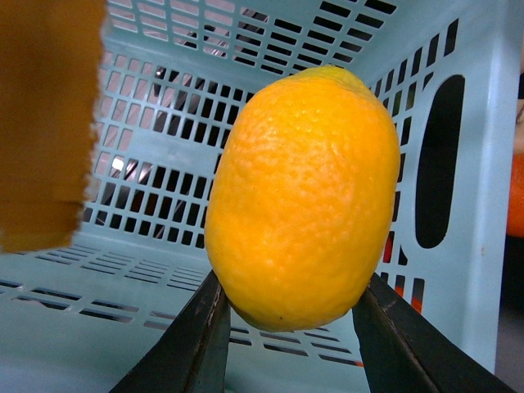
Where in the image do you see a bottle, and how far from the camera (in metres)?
Not in view.
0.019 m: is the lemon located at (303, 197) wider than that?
Yes.
